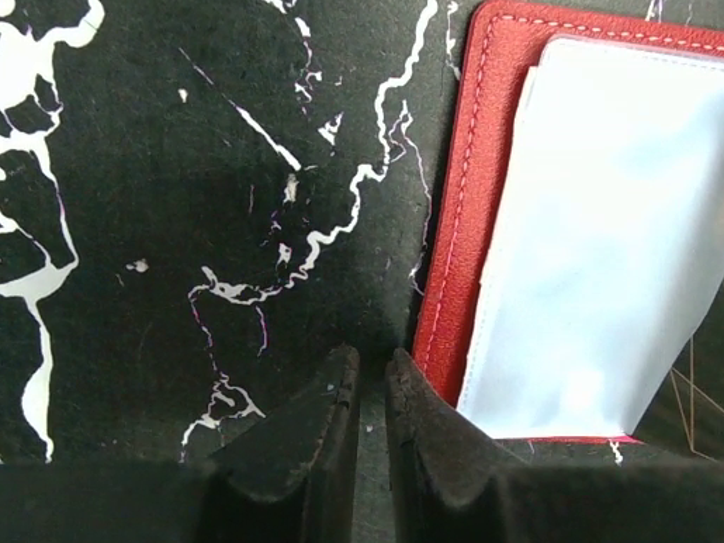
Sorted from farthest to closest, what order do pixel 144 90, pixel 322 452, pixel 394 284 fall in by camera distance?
1. pixel 394 284
2. pixel 144 90
3. pixel 322 452

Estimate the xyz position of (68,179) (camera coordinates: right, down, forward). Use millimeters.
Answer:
(-60, -19, 127)

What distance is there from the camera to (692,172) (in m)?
0.13

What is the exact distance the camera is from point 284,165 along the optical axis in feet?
0.42

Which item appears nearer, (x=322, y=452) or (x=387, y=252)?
(x=322, y=452)

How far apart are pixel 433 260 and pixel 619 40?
59 mm

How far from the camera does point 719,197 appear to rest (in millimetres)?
131

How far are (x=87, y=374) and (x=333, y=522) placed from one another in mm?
80

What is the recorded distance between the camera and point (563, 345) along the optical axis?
14.6 cm

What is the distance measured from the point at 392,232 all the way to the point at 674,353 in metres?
0.08

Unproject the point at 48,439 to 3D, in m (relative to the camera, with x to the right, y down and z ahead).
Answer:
(-0.080, 0.043, 0.155)

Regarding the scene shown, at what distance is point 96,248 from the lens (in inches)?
5.27

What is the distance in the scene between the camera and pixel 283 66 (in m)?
0.12

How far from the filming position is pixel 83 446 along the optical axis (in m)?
0.16

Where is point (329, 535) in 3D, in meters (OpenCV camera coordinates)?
(-0.005, 0.039, 0.089)

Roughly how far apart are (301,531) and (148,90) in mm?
93

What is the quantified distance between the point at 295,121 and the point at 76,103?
1.68 inches

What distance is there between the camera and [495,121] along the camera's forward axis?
0.408 feet

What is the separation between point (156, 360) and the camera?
0.482ft

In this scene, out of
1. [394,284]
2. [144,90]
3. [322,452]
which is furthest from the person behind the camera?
[394,284]

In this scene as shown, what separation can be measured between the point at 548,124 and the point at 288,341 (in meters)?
0.08

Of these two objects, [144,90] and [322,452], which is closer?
[322,452]
